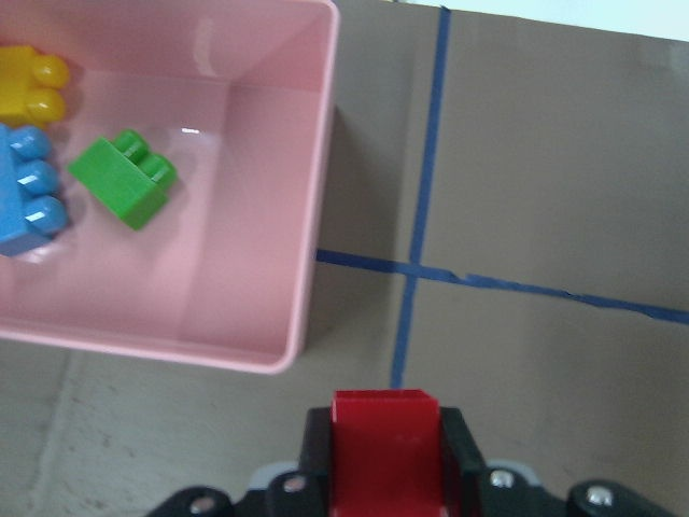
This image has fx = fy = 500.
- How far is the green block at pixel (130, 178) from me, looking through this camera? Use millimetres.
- 384 mm
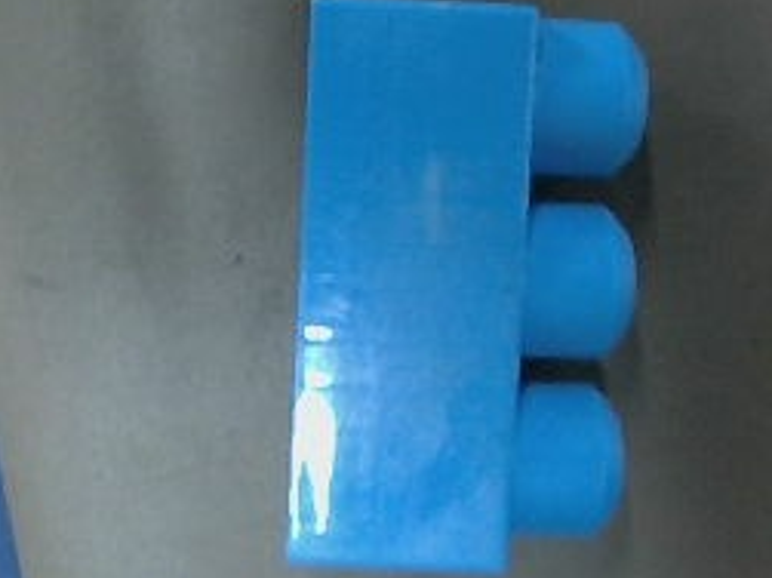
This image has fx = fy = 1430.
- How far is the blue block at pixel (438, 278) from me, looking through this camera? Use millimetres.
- 227 mm
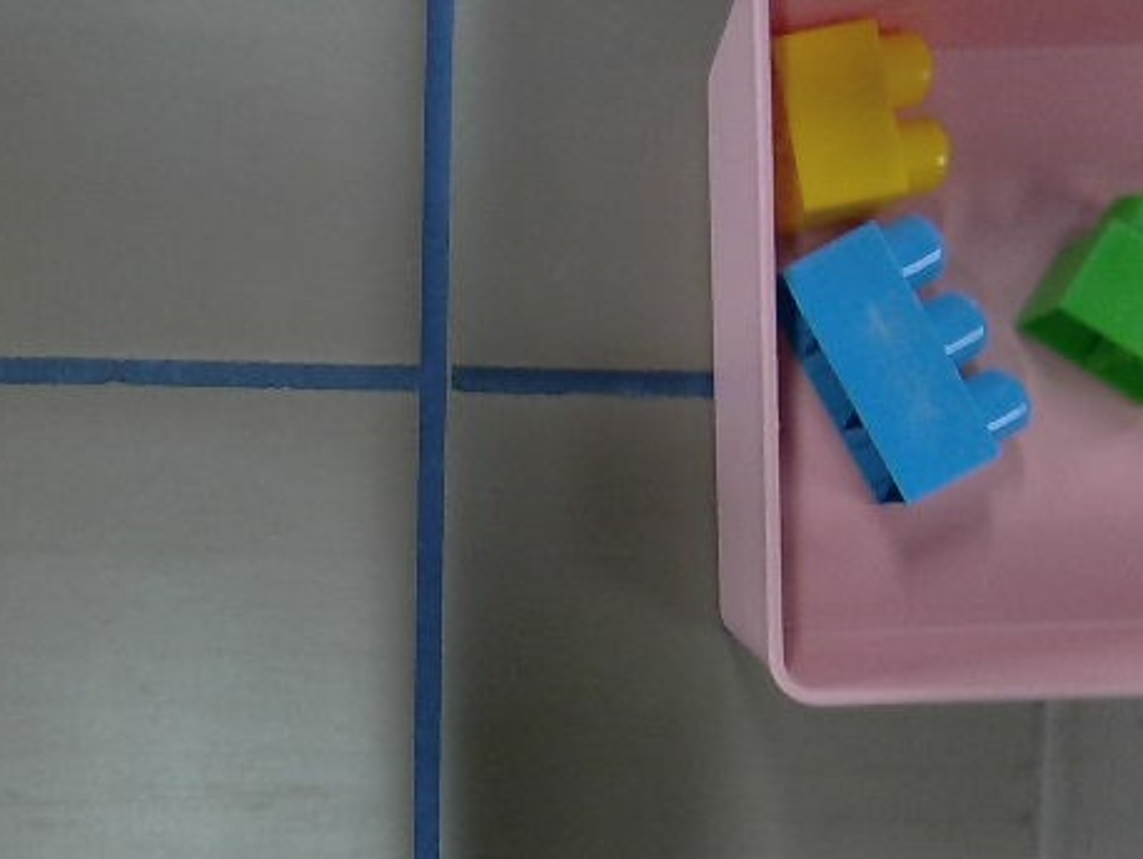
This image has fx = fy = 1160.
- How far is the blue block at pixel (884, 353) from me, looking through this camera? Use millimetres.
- 406 mm
